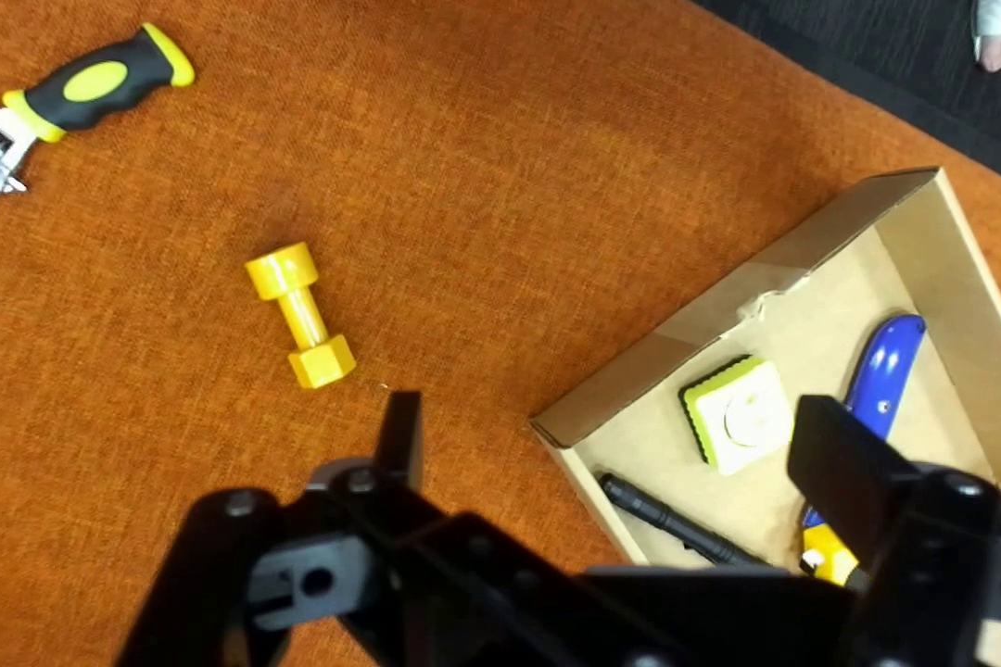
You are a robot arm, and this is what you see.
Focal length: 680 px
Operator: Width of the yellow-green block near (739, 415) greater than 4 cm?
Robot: yes
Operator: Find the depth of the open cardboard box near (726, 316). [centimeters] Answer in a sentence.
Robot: I'd say 34.7 cm.
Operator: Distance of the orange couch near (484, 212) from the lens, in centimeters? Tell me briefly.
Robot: Looks like 35.7 cm.
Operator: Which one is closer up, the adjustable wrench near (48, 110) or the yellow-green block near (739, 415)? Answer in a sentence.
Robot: The adjustable wrench is closer to the camera.
